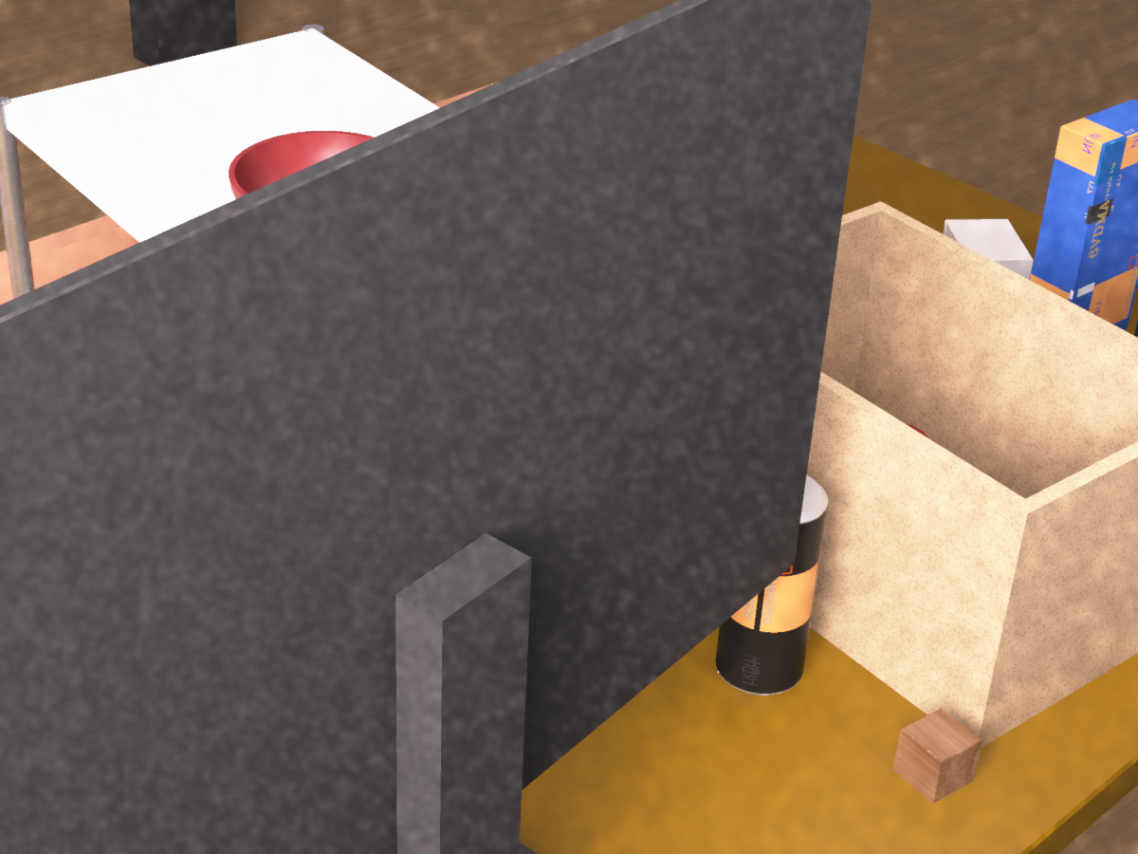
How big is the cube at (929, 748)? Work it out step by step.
Physical span: about 5.1 cm
Edge pixels: (904, 727), (970, 782)
Apparent span = sqrt((970 - 904)^2 + (782 - 727)^2) = 86 px
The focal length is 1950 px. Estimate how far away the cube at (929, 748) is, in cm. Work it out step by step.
Distance = focal length * physical span / apparent span = 1950 * 5.1 / 86 = 115.6 cm
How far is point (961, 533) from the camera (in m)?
1.078
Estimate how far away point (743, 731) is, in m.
1.132
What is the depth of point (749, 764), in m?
1.109
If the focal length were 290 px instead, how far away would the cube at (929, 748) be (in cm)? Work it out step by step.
Distance = focal length * physical span / apparent span = 290 * 5.1 / 86 = 17.2 cm
